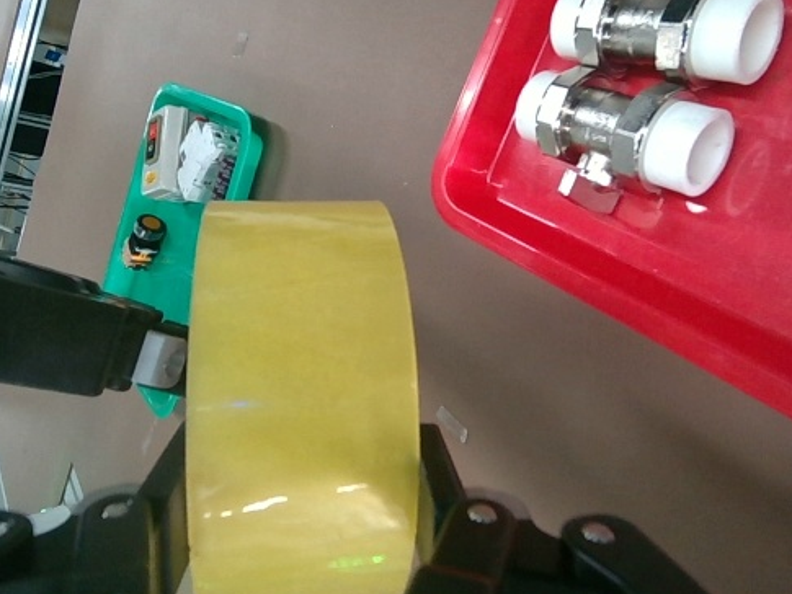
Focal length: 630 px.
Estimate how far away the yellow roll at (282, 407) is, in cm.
11.6
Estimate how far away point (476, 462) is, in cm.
38.7
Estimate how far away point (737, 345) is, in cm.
27.0
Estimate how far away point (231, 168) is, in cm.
62.5
